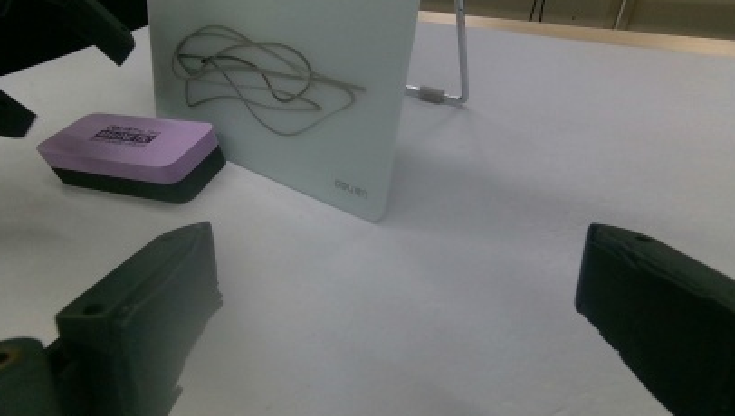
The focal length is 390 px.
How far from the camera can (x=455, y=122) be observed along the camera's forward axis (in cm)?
27.4

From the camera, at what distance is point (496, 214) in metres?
0.20

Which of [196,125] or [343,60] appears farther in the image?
[196,125]

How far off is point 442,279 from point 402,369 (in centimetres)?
4.6

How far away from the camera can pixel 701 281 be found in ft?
0.21

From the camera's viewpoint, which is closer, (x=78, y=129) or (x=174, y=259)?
(x=174, y=259)

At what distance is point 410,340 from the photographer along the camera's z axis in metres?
0.15

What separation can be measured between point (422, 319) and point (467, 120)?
16.3 centimetres

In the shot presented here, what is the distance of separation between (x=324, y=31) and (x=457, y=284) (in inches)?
5.31

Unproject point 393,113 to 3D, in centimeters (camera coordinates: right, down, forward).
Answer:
(1.2, -4.4, 18.2)

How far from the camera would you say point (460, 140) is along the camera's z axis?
0.842 ft

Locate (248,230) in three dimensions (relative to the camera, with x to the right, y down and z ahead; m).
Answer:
(-0.063, 0.012, 0.209)

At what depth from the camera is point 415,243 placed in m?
0.19

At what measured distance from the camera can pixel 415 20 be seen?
6.51 inches

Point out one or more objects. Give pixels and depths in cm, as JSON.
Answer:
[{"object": "thin bent metal leg", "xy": [464, 75], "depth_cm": 27.3}]

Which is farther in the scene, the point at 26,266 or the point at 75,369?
the point at 26,266

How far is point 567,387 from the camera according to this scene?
137 mm

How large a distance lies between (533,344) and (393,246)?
74 mm
